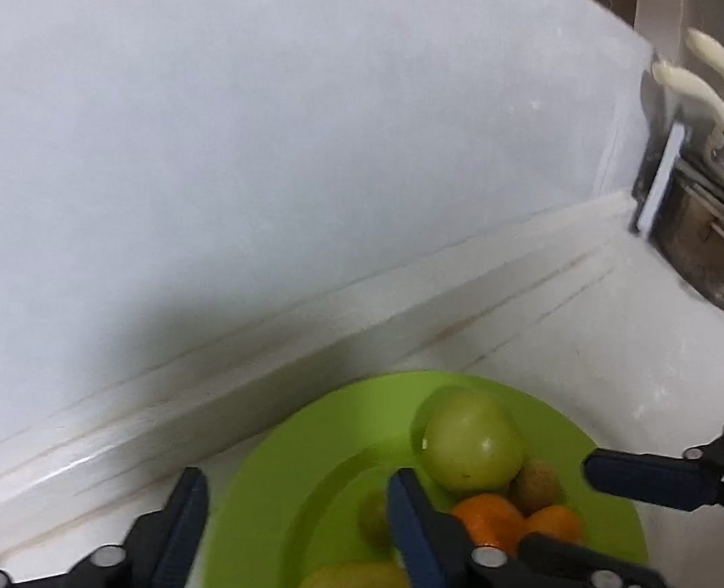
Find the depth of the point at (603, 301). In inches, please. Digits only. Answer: 13.7
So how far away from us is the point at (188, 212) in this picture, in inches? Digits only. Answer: 5.5
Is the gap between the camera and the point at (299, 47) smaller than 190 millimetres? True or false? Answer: True
